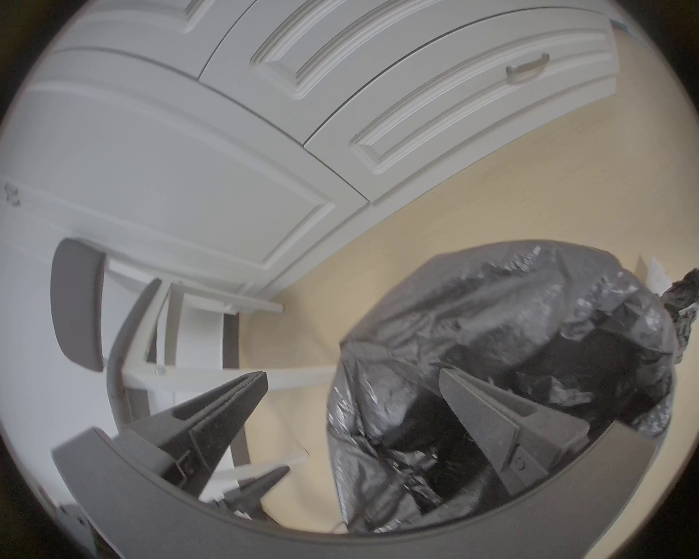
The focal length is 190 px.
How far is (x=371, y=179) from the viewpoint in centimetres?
32.8

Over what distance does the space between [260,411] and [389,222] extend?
857mm

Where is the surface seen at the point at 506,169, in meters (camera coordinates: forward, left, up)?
(0.271, -0.311, 0.218)

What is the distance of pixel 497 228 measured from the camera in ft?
0.91

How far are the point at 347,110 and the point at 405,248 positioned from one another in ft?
0.93

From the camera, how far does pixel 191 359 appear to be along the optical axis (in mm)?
710

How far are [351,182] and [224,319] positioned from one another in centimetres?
100.8

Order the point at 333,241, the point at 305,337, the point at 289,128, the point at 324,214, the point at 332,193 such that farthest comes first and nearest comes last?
the point at 305,337, the point at 333,241, the point at 324,214, the point at 332,193, the point at 289,128

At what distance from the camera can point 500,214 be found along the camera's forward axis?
27.4 cm

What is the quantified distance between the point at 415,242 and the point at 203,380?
1.462 ft

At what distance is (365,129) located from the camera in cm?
24.1

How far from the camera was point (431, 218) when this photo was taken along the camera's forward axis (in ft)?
1.21

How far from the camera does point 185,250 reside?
0.38 m

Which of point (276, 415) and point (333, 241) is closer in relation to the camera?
point (333, 241)

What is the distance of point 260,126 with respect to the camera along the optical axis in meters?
0.21

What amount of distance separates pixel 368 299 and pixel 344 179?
261 mm

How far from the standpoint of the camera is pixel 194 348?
74.6 cm

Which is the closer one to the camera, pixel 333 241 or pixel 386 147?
pixel 386 147

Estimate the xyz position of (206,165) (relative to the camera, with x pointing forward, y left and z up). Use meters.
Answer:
(0.230, 0.233, 0.187)

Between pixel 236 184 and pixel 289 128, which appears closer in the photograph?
pixel 289 128

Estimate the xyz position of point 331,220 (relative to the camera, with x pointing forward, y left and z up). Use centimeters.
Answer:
(41.0, 4.1, 13.4)

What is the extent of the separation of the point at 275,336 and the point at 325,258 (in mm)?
367

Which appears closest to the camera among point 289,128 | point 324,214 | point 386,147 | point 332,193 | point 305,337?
point 289,128
